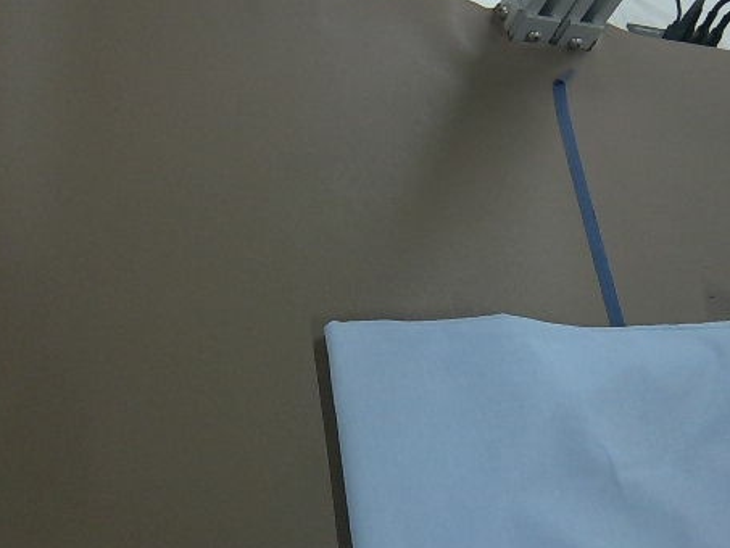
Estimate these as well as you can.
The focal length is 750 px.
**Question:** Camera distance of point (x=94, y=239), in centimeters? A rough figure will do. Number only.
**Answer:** 36

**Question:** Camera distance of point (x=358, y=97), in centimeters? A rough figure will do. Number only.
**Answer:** 45

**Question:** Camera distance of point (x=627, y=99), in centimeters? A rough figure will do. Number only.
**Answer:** 52

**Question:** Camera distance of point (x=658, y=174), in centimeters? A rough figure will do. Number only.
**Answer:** 50

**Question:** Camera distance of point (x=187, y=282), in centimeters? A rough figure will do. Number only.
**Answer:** 37

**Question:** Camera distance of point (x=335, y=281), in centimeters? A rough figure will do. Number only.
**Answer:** 39

